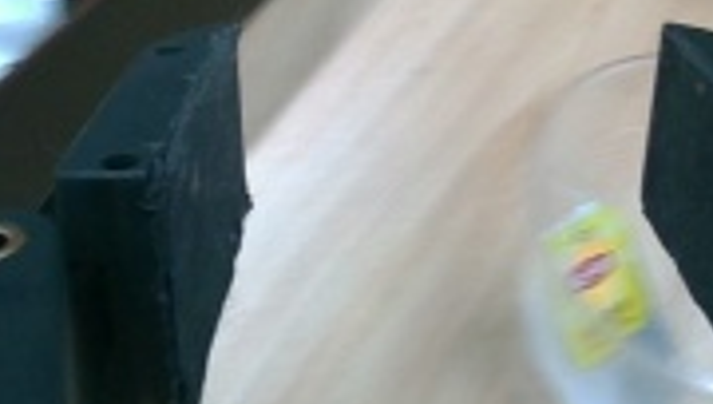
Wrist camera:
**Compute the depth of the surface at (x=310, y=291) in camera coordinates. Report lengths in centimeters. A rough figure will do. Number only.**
25

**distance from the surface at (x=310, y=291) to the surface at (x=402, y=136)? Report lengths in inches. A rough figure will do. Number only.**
2

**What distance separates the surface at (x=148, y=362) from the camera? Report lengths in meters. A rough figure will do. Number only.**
0.08

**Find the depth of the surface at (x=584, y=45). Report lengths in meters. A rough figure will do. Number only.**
0.29

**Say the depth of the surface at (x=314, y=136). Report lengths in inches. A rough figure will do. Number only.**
11

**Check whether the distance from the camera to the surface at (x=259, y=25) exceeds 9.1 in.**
Yes.

